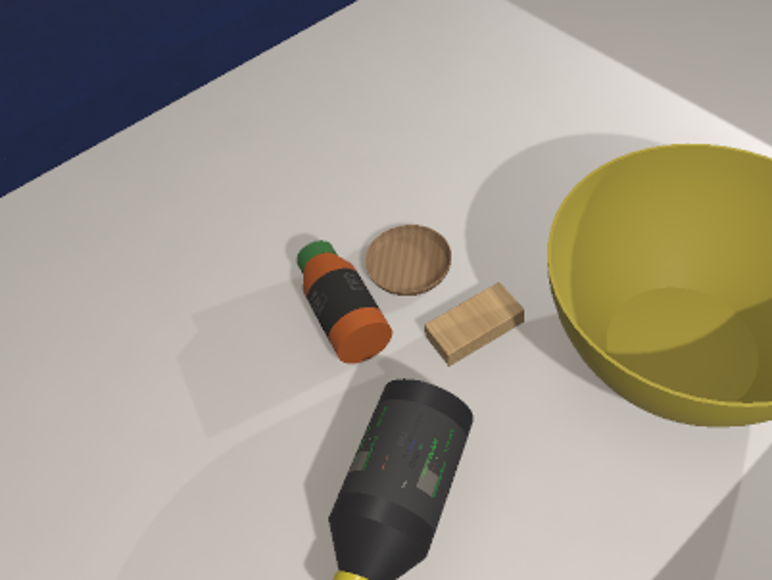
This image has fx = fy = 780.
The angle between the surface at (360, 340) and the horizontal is 89°.
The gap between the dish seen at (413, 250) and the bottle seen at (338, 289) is 11mm.
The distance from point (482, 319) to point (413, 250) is 96mm.
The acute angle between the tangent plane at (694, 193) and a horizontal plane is 70°.
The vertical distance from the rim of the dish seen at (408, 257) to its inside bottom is 9mm.
